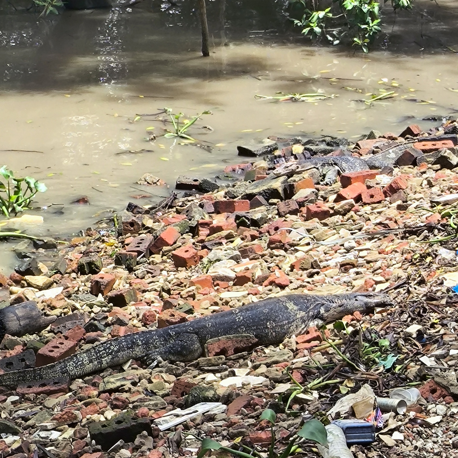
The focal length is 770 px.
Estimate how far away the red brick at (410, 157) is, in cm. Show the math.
Endpoints: (413, 147), (400, 166)
Actual span ≈ 20.9 cm
Span in the image = √((413 - 400)² + (166 - 147)²) = 23 px
Depth = focal length × actual span / span in the image = 770 × 20.9 / 23 = 699.7 cm
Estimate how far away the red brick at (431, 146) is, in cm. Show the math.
Endpoints: (413, 147), (454, 144)
Actual span ≈ 37.9 cm
Span in the image = √((454 - 413)² + (147 - 144)²) = 41 px
Depth = focal length × actual span / span in the image = 770 × 37.9 / 41 = 711.8 cm
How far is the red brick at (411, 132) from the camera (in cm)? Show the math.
Endpoints: (399, 135), (421, 131)
Actual span ≈ 23.3 cm
Span in the image = √((421 - 399)² + (135 - 131)²) = 22 px
Depth = focal length × actual span / span in the image = 770 × 23.3 / 22 = 815.5 cm
